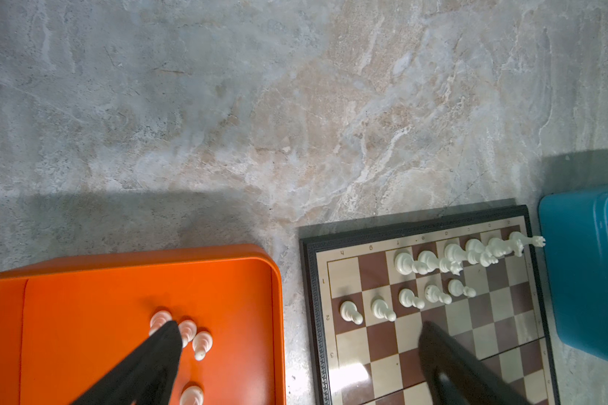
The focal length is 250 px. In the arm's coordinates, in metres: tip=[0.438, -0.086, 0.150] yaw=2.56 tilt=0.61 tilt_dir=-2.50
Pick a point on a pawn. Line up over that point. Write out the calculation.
Pawn: pixel (202, 343)
Where the gripper would land: (261, 267)
Error right in the picture ~ -0.048 m
Error up in the picture ~ -0.052 m
Picture right, in the arm's axes = (cos(yaw), sin(yaw)) = (cos(2.56), sin(2.56)) = (-0.836, 0.549)
Picture up, in the arm's axes = (-sin(yaw), cos(yaw)) = (-0.549, -0.836)
Move = error right * picture right + error up * picture up = -0.048 * (-0.836, 0.549) + (-0.052) * (-0.549, -0.836) = (0.069, 0.017) m
New position = tip + move = (0.438, -0.086) + (0.069, 0.017) = (0.507, -0.069) m
Length of the move = sqrt(0.069**2 + 0.017**2) = 0.071 m
Lined up before the move (within 0.02 m)? 0.071 >= 0.02, so no
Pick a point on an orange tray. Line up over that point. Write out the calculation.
Orange tray: pixel (50, 321)
Where the gripper would land: (261, 267)
Error right in the picture ~ -0.158 m
Error up in the picture ~ -0.029 m
Picture right, in the arm's axes = (cos(yaw), sin(yaw)) = (cos(2.56), sin(2.56)) = (-0.836, 0.549)
Picture up, in the arm's axes = (-sin(yaw), cos(yaw)) = (-0.549, -0.836)
Move = error right * picture right + error up * picture up = -0.158 * (-0.836, 0.549) + (-0.029) * (-0.549, -0.836) = (0.148, -0.062) m
New position = tip + move = (0.438, -0.086) + (0.148, -0.062) = (0.586, -0.148) m
Length of the move = sqrt(0.148**2 + (-0.062)**2) = 0.160 m
Lined up before the move (within 0.02 m)? 0.160 >= 0.02, so no
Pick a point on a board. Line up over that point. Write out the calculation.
Board: pixel (364, 358)
Where the gripper would land: (261, 267)
Error right in the picture ~ 0.095 m
Error up in the picture ~ -0.080 m
Picture right, in the arm's axes = (cos(yaw), sin(yaw)) = (cos(2.56), sin(2.56)) = (-0.836, 0.549)
Picture up, in the arm's axes = (-sin(yaw), cos(yaw)) = (-0.549, -0.836)
Move = error right * picture right + error up * picture up = 0.095 * (-0.836, 0.549) + (-0.080) * (-0.549, -0.836) = (-0.035, 0.119) m
New position = tip + move = (0.438, -0.086) + (-0.035, 0.119) = (0.403, 0.033) m
Length of the move = sqrt((-0.035)**2 + 0.119**2) = 0.124 m
Lined up before the move (within 0.02 m)? 0.124 >= 0.02, so no
